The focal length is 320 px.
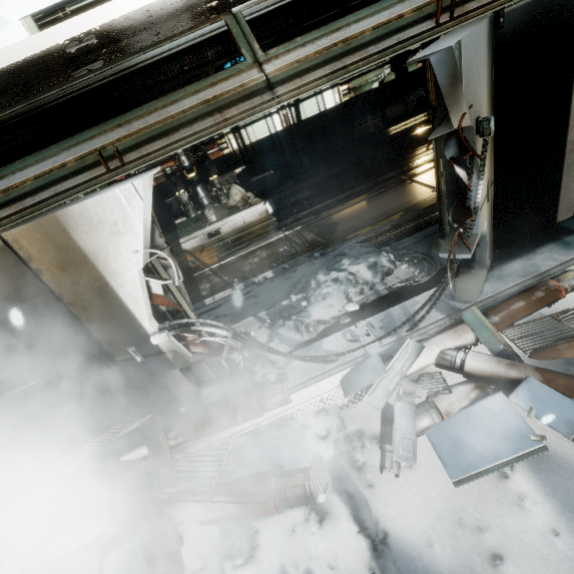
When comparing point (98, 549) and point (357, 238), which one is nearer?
point (98, 549)

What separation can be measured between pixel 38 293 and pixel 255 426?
2.73 m

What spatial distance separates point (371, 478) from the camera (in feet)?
9.97

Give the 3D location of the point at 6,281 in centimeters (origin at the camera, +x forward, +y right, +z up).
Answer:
(316, -281, 5)

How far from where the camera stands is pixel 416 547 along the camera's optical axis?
2619mm

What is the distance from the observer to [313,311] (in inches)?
184

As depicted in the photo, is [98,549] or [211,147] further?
[211,147]

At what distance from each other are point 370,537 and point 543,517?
1333 mm

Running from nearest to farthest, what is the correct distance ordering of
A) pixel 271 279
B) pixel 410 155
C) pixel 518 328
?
pixel 518 328, pixel 271 279, pixel 410 155

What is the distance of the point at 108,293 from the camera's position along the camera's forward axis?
9.55ft

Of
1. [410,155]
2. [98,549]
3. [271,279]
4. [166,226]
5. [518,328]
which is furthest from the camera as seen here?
[166,226]

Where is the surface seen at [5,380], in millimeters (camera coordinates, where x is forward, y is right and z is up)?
(3423, -3057, -1011)

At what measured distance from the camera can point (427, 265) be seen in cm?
469

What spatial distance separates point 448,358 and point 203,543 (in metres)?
3.02

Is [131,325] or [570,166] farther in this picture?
[570,166]

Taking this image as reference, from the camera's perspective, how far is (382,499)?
292 cm

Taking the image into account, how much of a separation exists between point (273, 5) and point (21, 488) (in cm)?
663

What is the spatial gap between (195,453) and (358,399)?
194 cm

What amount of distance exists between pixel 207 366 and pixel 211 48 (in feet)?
22.0

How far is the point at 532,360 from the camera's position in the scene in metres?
3.40

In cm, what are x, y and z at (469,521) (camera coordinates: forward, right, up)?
(262, 148, -190)

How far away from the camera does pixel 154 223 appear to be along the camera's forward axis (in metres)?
3.34

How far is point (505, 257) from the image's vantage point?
432 cm
